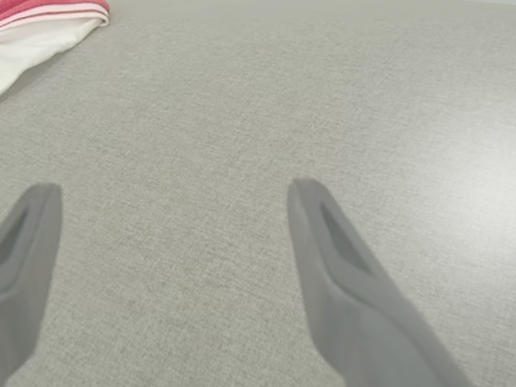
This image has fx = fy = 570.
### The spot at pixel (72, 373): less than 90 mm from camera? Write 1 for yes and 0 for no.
0

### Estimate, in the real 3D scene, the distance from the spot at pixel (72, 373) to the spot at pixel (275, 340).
about 68 mm

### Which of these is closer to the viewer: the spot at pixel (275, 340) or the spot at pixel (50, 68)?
the spot at pixel (275, 340)

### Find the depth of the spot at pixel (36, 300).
about 85 mm

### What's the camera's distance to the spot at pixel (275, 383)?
about 173 mm

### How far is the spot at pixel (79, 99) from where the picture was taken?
about 301 mm

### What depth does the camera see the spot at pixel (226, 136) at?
about 262 mm

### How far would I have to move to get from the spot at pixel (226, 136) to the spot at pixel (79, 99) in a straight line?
about 95 mm

